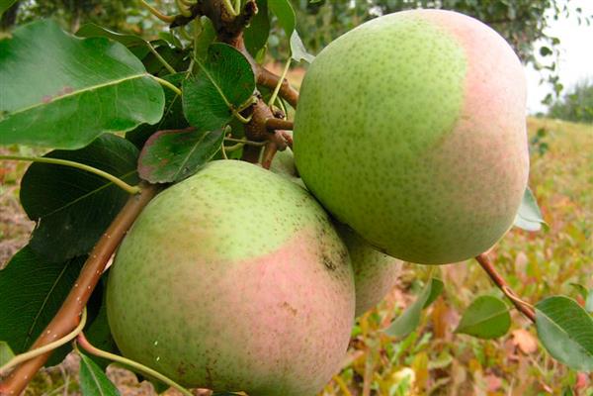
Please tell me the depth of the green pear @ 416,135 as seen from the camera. 29.0 centimetres.
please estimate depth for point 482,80 29.5 centimetres.
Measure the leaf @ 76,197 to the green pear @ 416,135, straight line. 11.7 centimetres.
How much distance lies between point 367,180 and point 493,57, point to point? 5.7 centimetres.
